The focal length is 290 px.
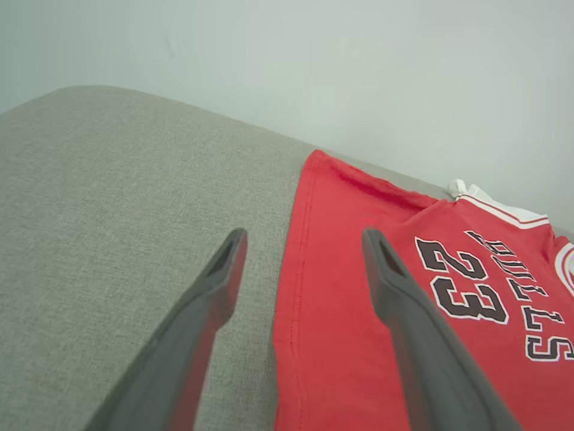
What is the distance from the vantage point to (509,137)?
1.826 ft

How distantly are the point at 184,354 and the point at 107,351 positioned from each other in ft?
0.419

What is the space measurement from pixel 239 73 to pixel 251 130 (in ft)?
0.620

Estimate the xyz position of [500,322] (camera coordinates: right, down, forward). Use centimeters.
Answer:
(18.5, 9.4, 24.3)

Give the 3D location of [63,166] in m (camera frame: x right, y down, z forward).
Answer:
(-0.188, -0.041, 0.248)

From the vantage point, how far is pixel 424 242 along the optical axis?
0.292 m

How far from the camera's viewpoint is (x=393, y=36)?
468 millimetres

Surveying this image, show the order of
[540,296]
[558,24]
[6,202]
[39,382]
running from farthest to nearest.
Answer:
1. [558,24]
2. [540,296]
3. [6,202]
4. [39,382]

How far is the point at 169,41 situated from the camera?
19.61 inches

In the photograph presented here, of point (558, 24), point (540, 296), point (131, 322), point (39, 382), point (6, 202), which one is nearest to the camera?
point (39, 382)

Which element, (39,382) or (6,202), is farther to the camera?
(6,202)

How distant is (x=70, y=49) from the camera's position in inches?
20.25

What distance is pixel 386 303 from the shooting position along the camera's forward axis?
8.0 cm

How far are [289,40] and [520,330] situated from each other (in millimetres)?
507

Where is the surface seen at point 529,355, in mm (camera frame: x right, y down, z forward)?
(200, 117, 228)

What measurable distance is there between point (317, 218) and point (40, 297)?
8.01 inches

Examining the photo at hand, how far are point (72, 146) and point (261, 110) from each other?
0.352m

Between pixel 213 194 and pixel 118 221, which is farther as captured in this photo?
pixel 213 194

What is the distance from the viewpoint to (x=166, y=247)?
211 millimetres

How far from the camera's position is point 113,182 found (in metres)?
0.247

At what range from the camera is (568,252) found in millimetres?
359

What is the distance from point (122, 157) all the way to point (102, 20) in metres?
0.383

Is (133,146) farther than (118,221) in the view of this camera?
Yes
